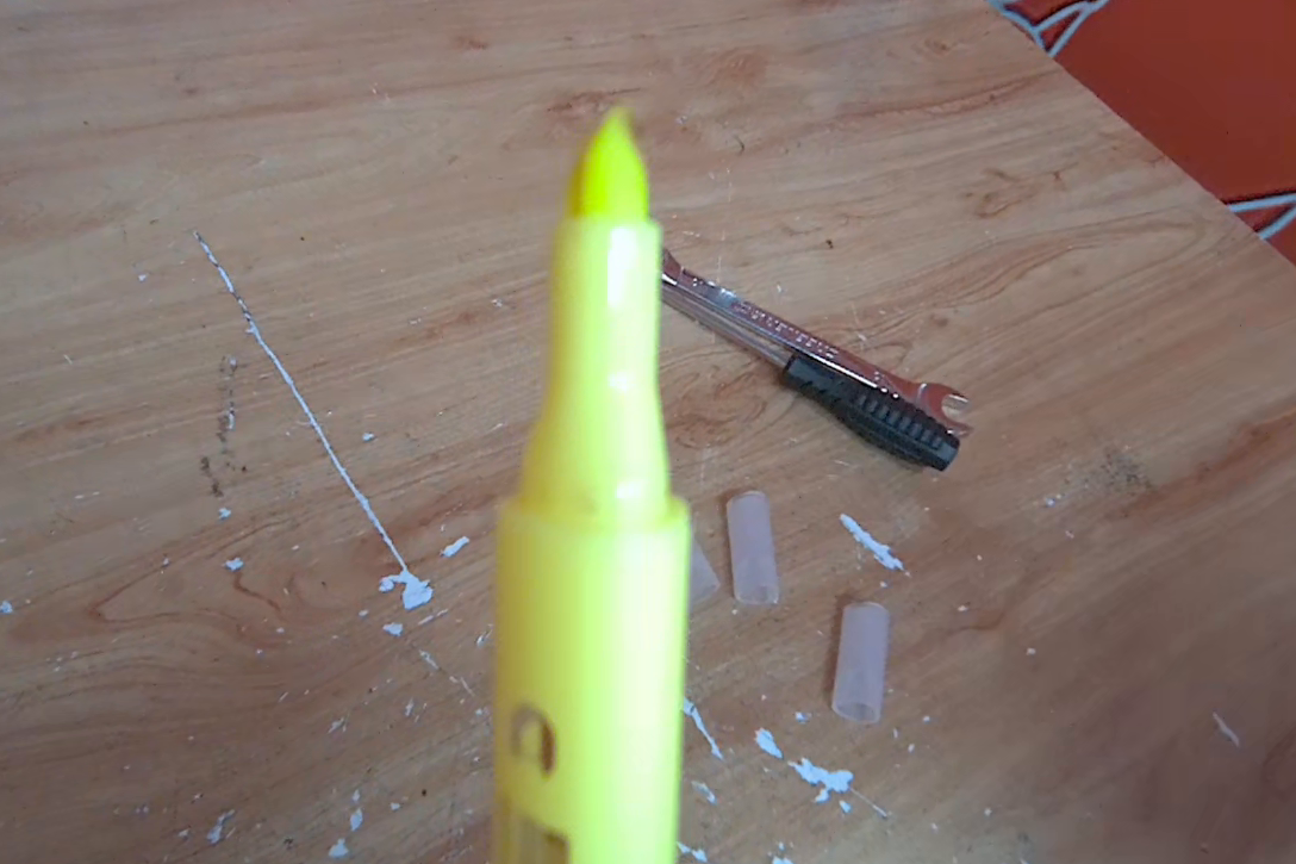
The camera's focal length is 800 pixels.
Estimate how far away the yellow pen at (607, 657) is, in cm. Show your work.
Actual size ≈ 1.4 cm
Opposite edges: (495, 655), (683, 660)
Size in the image = sqrt((683 - 495)^2 + (660 - 655)^2) = 188 px
Depth = focal length * actual size / size in the image = 800 * 1.4 / 188 = 6.0 cm
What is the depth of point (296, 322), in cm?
31.6
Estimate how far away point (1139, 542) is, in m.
0.334
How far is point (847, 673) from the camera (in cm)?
27.5
